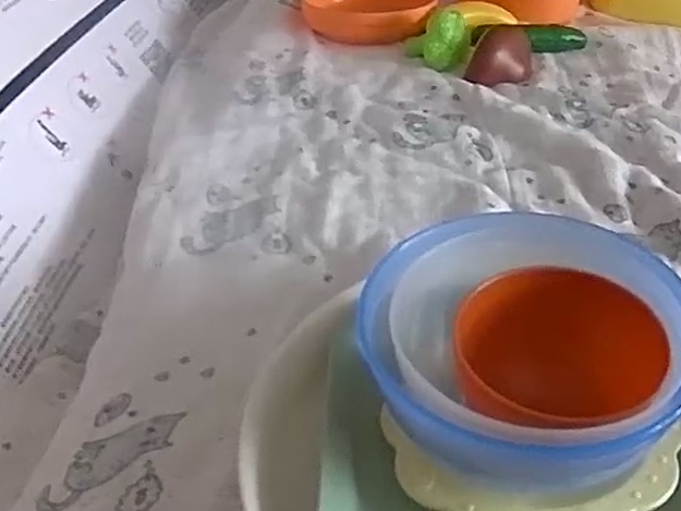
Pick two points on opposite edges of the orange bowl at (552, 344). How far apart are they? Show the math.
Physical size ≈ 6.7 cm
Edge pixels: (452, 347), (670, 347)
Size in pixels = 670 - 452 = 218 px
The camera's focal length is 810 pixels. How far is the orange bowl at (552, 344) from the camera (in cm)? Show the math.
Distance = focal length × physical size / size in pixels = 810 × 6.7 / 218 = 24.9 cm
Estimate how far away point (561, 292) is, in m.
0.260
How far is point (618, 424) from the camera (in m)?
0.213
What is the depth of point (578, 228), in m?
0.271
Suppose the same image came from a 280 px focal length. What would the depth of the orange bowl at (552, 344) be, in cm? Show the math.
Distance = focal length × physical size / size in pixels = 280 × 6.7 / 218 = 8.6 cm
